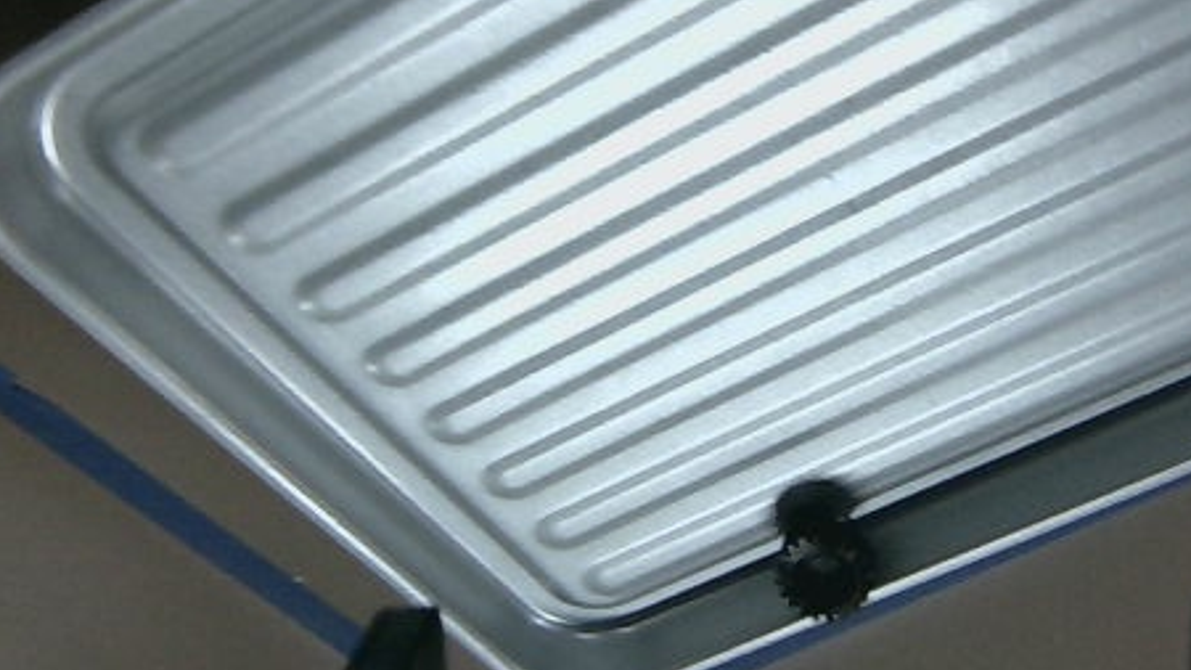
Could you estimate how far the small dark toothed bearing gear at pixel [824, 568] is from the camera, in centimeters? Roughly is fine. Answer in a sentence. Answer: Looking through the camera, the small dark toothed bearing gear at pixel [824, 568] is about 27 cm away.
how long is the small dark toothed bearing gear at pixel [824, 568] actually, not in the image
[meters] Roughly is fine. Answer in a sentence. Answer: Measured end to end, the small dark toothed bearing gear at pixel [824, 568] is approximately 0.03 m.
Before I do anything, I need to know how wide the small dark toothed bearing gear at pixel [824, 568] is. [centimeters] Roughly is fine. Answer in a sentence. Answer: The real-world width of the small dark toothed bearing gear at pixel [824, 568] is close to 2 cm.
